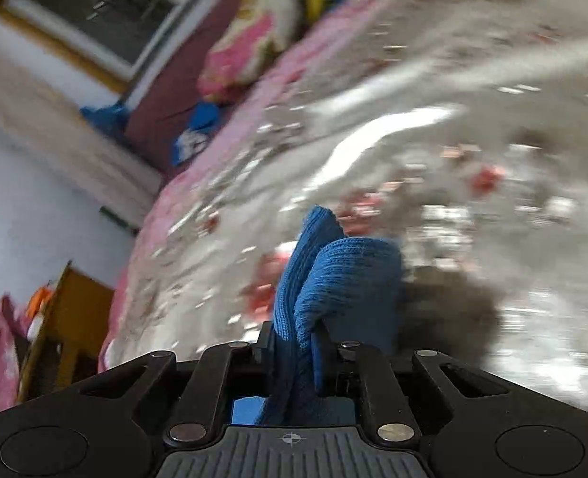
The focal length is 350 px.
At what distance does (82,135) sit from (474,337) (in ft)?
7.941

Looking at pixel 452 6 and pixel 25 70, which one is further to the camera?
pixel 25 70

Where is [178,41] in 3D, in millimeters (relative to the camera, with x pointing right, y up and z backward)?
(-691, 1185, -1811)

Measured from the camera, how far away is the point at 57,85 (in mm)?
1874

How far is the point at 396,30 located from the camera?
1.659 ft

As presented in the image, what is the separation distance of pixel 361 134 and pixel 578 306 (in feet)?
1.076

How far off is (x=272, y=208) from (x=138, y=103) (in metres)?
2.016

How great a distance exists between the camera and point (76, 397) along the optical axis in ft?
0.198

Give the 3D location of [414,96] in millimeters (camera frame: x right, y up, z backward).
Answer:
(145, 172, -386)

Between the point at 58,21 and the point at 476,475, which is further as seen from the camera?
the point at 58,21

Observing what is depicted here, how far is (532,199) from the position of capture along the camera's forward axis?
0.717 feet

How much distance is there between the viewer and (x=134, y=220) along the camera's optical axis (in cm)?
223.2

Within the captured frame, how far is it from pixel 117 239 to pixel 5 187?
3.026 feet

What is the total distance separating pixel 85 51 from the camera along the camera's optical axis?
1.885m

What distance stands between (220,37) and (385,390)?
1.994 m

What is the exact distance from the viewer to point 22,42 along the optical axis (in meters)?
1.591

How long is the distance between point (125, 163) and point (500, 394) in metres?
2.419

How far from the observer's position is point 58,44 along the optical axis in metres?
1.731

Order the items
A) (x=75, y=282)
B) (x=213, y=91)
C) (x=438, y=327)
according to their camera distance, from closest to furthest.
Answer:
(x=438, y=327), (x=75, y=282), (x=213, y=91)

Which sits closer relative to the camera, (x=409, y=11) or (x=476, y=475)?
(x=476, y=475)

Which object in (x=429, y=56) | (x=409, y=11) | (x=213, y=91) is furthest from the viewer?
(x=213, y=91)

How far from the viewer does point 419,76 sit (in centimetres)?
39.7

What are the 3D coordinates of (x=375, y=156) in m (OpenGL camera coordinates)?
(0.092, 0.094, -0.389)
